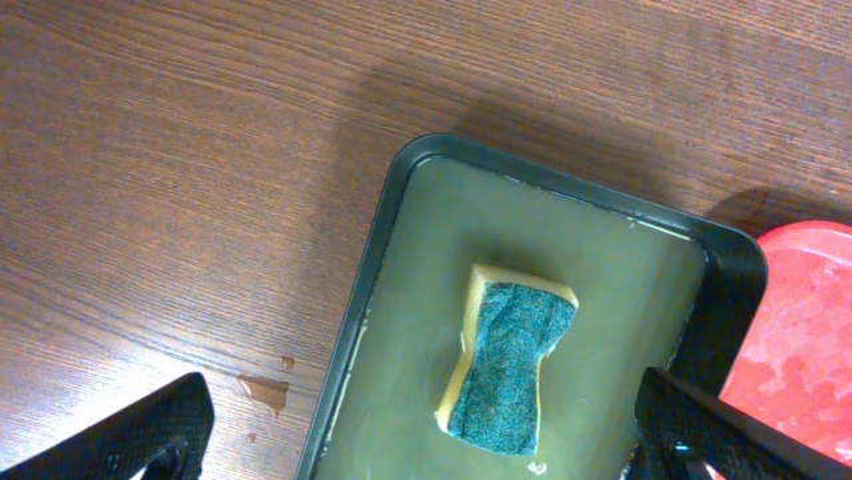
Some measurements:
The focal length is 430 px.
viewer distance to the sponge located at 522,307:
21.7 centimeters.
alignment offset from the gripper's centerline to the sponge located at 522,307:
Right: 4.8 centimeters, then down: 5.3 centimeters.
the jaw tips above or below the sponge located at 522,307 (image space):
Below.
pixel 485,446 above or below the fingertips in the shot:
Below.
